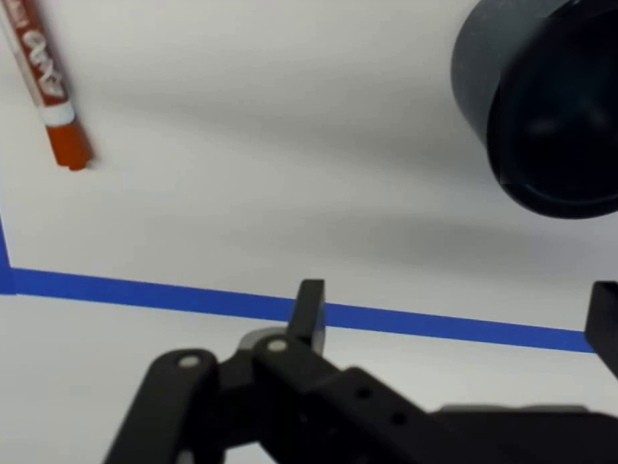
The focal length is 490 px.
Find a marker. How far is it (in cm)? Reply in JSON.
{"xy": [41, 66], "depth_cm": 25.7}
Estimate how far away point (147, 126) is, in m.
0.283
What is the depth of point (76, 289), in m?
0.344
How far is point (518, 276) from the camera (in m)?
0.368
